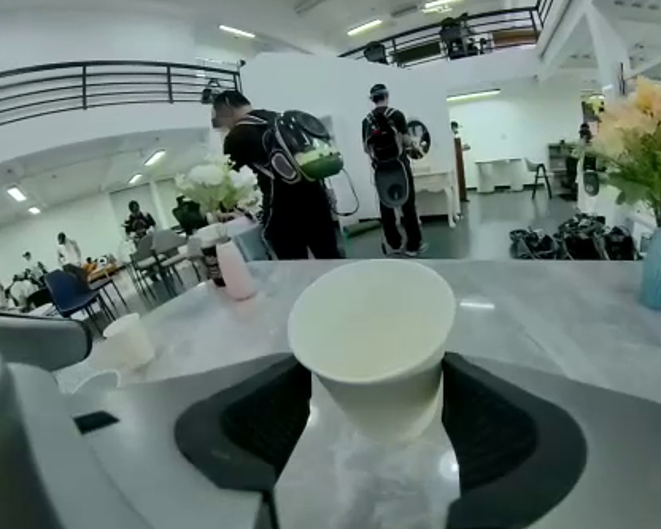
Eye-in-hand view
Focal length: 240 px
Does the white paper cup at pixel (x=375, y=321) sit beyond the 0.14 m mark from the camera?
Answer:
no
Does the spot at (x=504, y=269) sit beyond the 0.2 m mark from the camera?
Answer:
yes
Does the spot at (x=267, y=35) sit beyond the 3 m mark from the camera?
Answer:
yes
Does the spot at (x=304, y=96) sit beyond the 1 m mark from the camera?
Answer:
yes
